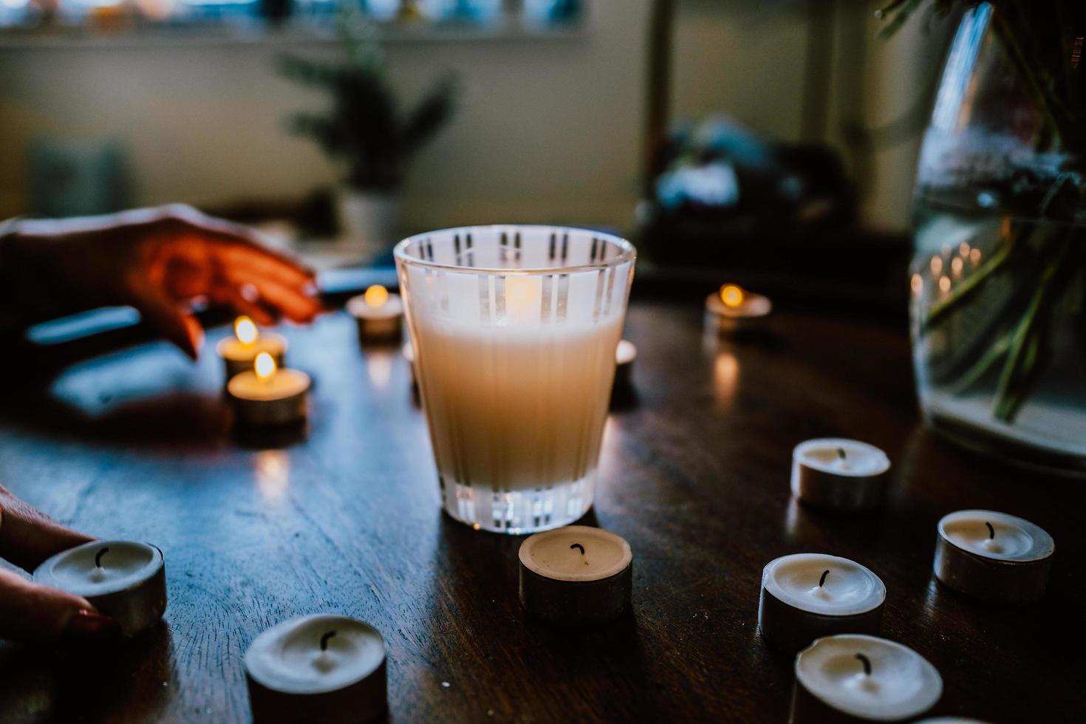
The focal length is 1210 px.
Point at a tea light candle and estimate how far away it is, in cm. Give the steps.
Position in the image: (112, 580)
Opposite edges: (46, 560), (165, 597)
Apparent size = √((165 − 46)² + (597 − 560)²) = 125 px
Real size ≈ 3.7 cm
Depth = focal length × real size ÷ apparent size = 1210 × 3.7 ÷ 125 = 35.8 cm
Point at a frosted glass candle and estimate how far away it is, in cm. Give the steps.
Position in the image: (515, 365)
Opposite edges: (510, 226), (517, 532)
Apparent size = √((517 − 510)² + (532 − 226)²) = 306 px
Real size ≈ 10.1 cm
Depth = focal length × real size ÷ apparent size = 1210 × 10.1 ÷ 306 = 39.9 cm
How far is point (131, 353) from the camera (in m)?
0.555
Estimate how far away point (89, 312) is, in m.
0.561
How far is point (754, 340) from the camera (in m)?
0.584
